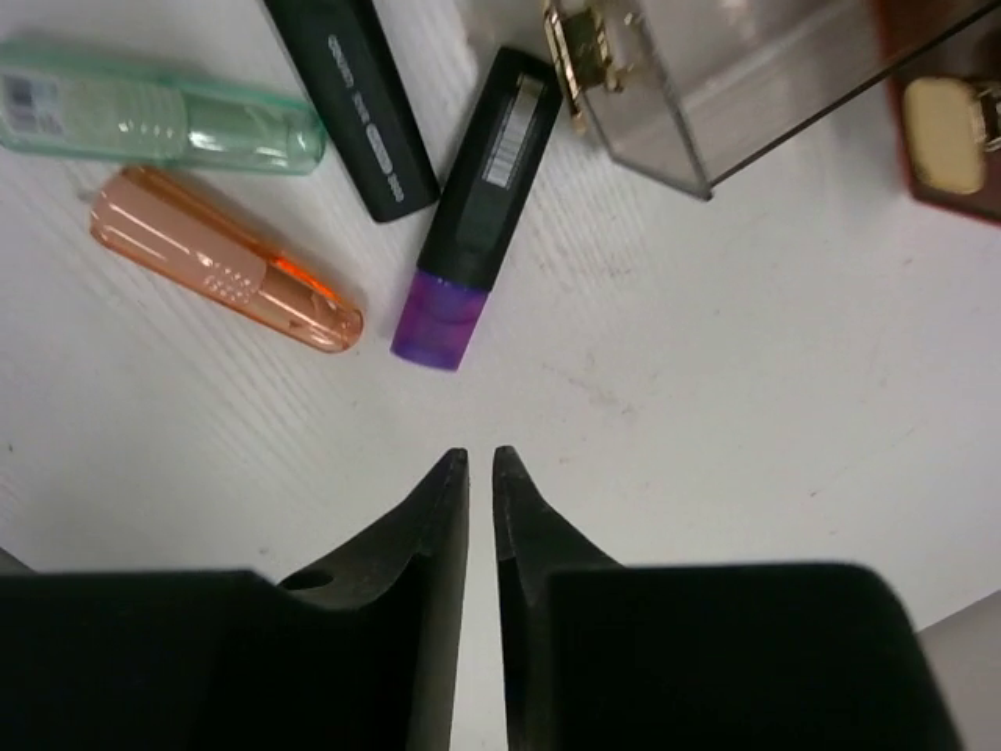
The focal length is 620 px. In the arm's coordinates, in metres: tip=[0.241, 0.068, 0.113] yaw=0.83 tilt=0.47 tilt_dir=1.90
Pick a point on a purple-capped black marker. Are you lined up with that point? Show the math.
Purple-capped black marker: pixel (509, 132)
Where the gripper would land: (437, 342)
Offset right in the picture: about 0.026 m
Offset up in the picture: about 0.067 m
Picture right, in the arm's axes = (cos(yaw), sin(yaw)) = (cos(0.83), sin(0.83)) = (0.675, 0.738)
Picture up, in the arm's axes = (-sin(yaw), cos(yaw)) = (-0.738, 0.675)
Move = offset right * picture right + offset up * picture up = 0.026 * (0.675, 0.738) + 0.067 * (-0.738, 0.675) = (-0.032, 0.064) m
Goal = tip + move = (0.241, 0.068) + (-0.032, 0.064) = (0.209, 0.132) m
Distance to move = sqrt((-0.032)^2 + 0.064^2) = 0.072 m
Lined up (within 0.02 m)? 0.072 >= 0.02, so no
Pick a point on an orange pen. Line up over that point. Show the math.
Orange pen: pixel (147, 218)
Where the gripper would land: (437, 342)
Offset right in the picture: about -0.082 m
Offset up in the picture: about 0.048 m
Picture right, in the arm's axes = (cos(yaw), sin(yaw)) = (cos(0.83), sin(0.83)) = (0.675, 0.738)
Picture up, in the arm's axes = (-sin(yaw), cos(yaw)) = (-0.738, 0.675)
Move = offset right * picture right + offset up * picture up = -0.082 * (0.675, 0.738) + 0.048 * (-0.738, 0.675) = (-0.091, -0.028) m
Goal = tip + move = (0.241, 0.068) + (-0.091, -0.028) = (0.150, 0.040) m
Distance to move = sqrt((-0.091)^2 + (-0.028)^2) = 0.095 m
Lined up already (within 0.02 m)? 0.095 >= 0.02, so no
